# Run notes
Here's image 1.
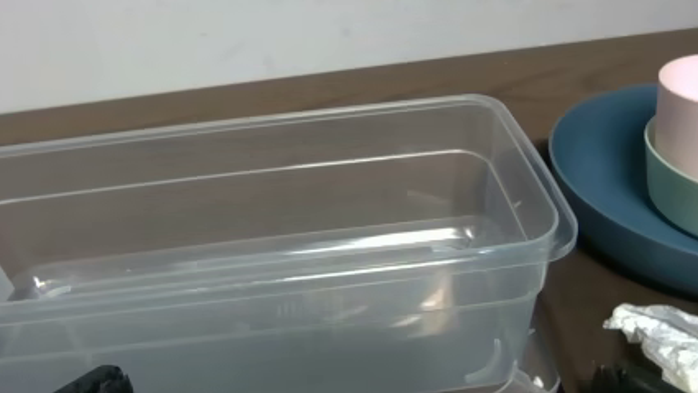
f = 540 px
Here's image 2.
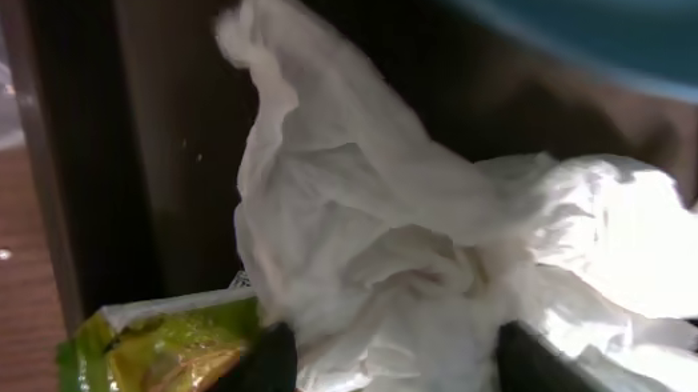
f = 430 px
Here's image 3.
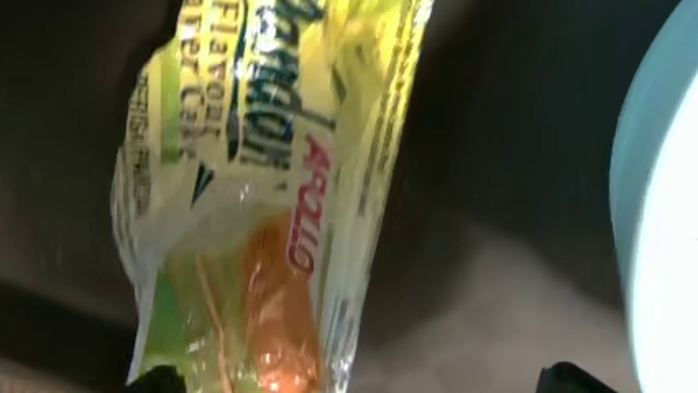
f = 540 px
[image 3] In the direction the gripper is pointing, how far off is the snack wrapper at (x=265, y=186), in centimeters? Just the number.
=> 2.3
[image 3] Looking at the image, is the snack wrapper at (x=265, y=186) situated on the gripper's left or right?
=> left
